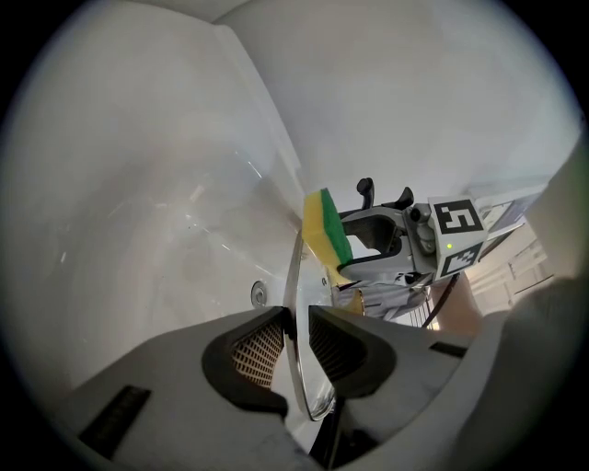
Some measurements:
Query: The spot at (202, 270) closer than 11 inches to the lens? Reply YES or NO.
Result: YES
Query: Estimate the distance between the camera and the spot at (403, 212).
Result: approx. 7.0 inches
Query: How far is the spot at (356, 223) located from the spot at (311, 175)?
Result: approx. 5.5 inches
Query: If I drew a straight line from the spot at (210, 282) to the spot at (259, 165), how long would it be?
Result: approx. 6.4 inches
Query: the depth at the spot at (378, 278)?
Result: approx. 6.1 inches
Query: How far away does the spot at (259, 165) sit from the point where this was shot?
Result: approx. 5.5 inches
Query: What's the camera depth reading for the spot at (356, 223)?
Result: approx. 8.3 inches
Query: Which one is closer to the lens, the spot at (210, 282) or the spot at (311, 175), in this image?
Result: the spot at (210, 282)
